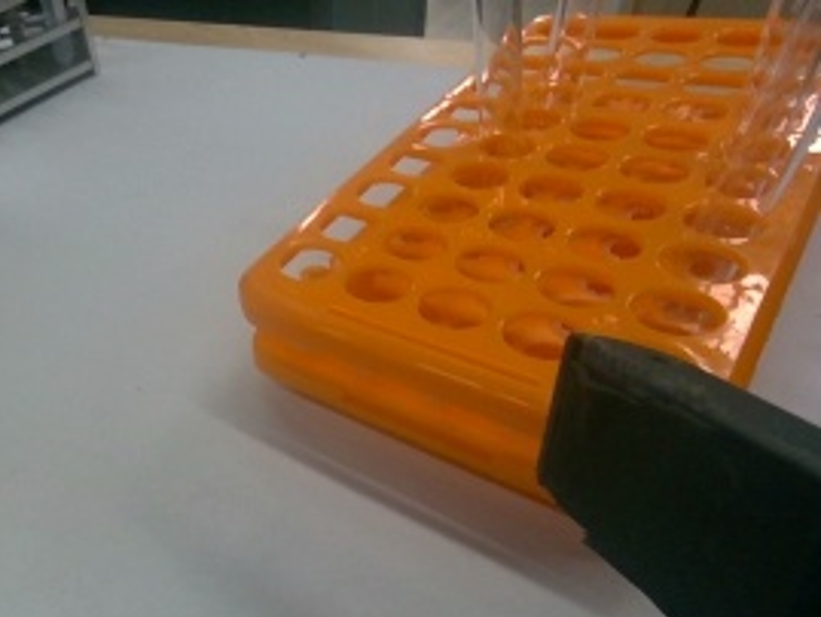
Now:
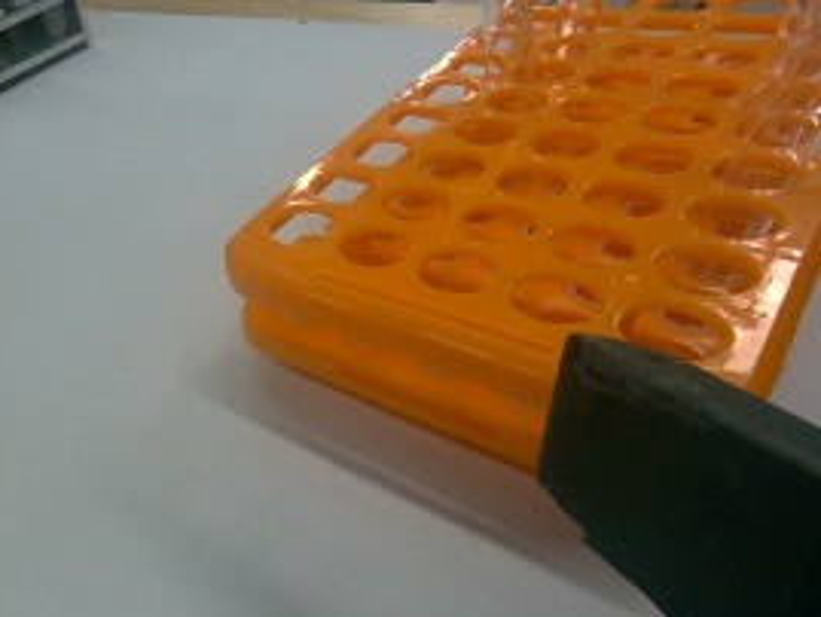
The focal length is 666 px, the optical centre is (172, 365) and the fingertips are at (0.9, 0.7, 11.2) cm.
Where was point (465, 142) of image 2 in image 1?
[459, 184]
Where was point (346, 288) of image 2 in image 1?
[352, 323]
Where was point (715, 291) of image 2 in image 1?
[686, 329]
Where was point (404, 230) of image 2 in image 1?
[404, 268]
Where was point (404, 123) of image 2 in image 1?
[402, 164]
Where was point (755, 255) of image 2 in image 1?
[721, 298]
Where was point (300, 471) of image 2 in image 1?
[308, 490]
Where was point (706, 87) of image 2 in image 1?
[679, 138]
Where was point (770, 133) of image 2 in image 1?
[736, 184]
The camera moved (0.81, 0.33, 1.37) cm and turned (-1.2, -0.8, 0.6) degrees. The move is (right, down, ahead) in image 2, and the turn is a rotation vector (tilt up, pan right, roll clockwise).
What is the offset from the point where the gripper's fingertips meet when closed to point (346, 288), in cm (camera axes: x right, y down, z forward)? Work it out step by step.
In image 1: (352, 323)
Lens distortion: small
Without the rotation = (352, 323) rotated by (1.2, 0.8, -0.6) degrees = (362, 307)
Parallax in y = 307 - 288 = 19 px
Pixels from centre = 307 - 365 = -58 px
Depth = (focal length · move down - pixels from centre · move ahead) / parallax = (666 · 0.33 - (-58) · 1.37) / 19 = (219.78 - (-79.46)) / 19 = 299.24 / 19 = 15.7 cm
Right of the camera = (x - centre x) · depth / focal length = (346 - 172) · 15.7 / 666 = 4.1 cm
Down from the camera = (y - centre y) · depth / focal length = (288 - 365) · 15.7 / 666 = -1.8 cm
From the fingertips = (right, down, depth) - fingertips = (4.1, -1.8, 15.7) - (0.9, 0.7, 11.2) = (3.2, -2.5, 4.5) cm
Is that point where the fingertips would close? no
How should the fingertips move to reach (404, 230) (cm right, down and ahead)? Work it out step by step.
In image 1: (404, 268)
Lens distortion: small
Without the rotation = (404, 268) rotated by (1.2, 0.8, -0.6) degrees = (414, 251)
Parallax in y = 251 - 230 = 21 px
Pixels from centre = 251 - 365 = -114 px
Depth = (focal length · move down - pixels from centre · move ahead) / parallax = (666 · 0.33 - (-114) · 1.37) / 21 = (219.78 - (-156.18)) / 21 = 375.96 / 21 = 17.9 cm
Right of the camera = (x - centre x) · depth / focal length = (404 - 172) · 17.9 / 666 = 6.2 cm
Down from the camera = (y - centre y) · depth / focal length = (230 - 365) · 17.9 / 666 = -3.6 cm
From the fingertips = (right, down, depth) - fingertips = (6.2, -3.6, 17.9) - (0.9, 0.7, 11.2) = (5.3, -4.3, 6.7) cm
Is that point where the fingertips would close? no
